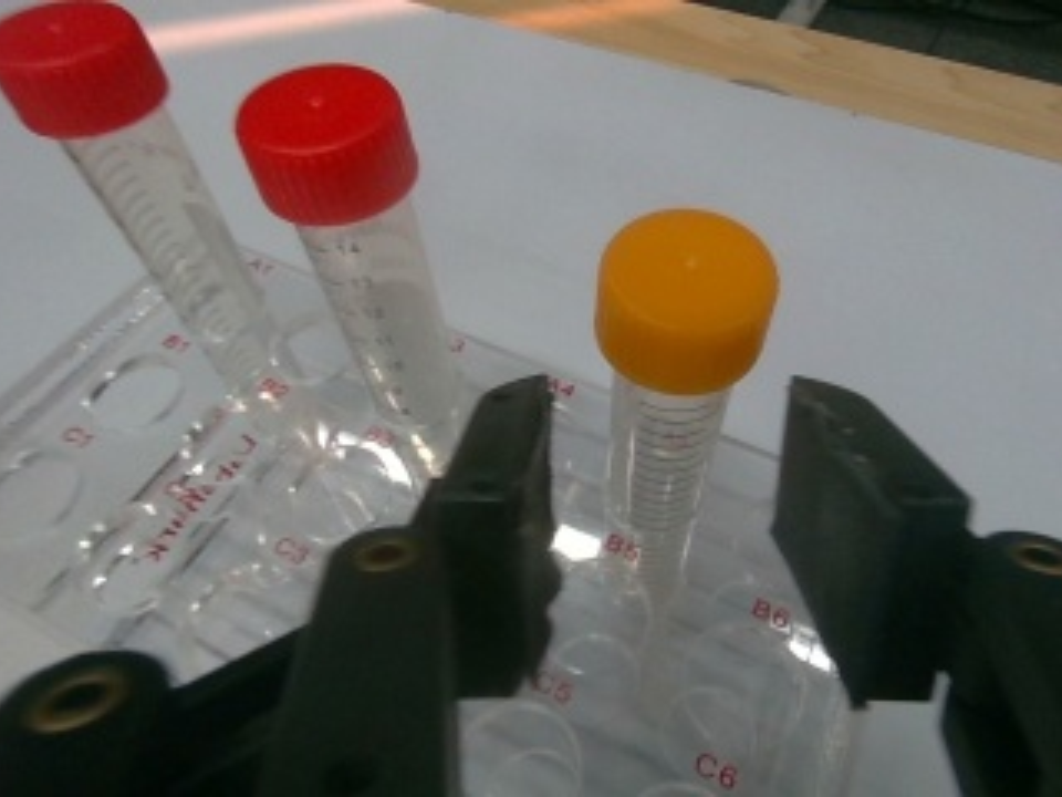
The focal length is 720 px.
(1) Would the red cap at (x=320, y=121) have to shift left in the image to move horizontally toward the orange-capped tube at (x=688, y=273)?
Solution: No.
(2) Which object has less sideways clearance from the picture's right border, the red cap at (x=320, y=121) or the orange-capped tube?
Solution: The orange-capped tube.
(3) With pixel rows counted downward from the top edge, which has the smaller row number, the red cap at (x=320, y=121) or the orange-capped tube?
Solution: The red cap.
